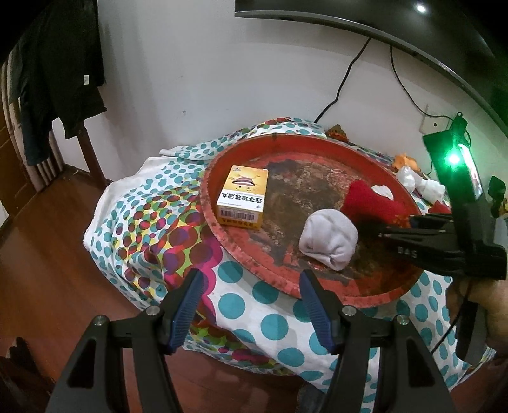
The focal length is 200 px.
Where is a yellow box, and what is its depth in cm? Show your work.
Location: (243, 197)
Edge pixels: (220, 193), (264, 200)
Size in pixels = √((264 - 220)² + (200 - 193)²) = 45 px
True size ≈ 5.1 cm
Distance = focal length × true size / size in pixels = 200 × 5.1 / 45 = 22.7 cm
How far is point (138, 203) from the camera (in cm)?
38.8
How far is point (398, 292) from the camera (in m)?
0.131
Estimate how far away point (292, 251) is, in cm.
20.6
